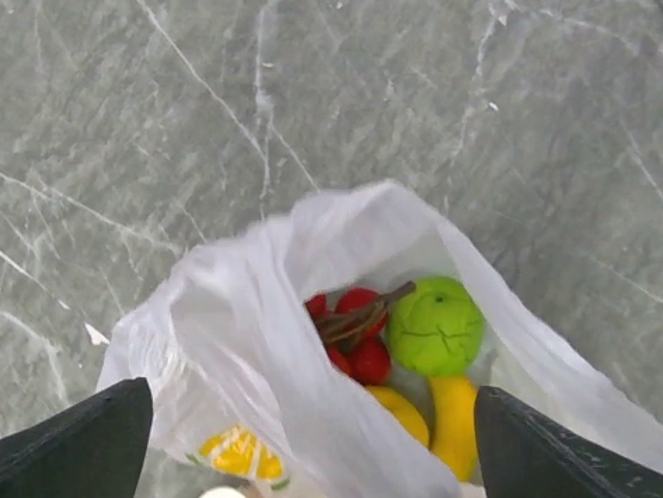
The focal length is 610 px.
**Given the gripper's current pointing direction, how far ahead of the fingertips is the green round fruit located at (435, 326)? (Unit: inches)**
7 in

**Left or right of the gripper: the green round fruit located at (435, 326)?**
right

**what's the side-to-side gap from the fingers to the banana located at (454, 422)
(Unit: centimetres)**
right: 9 cm

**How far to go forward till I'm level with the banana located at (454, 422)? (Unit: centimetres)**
14 cm

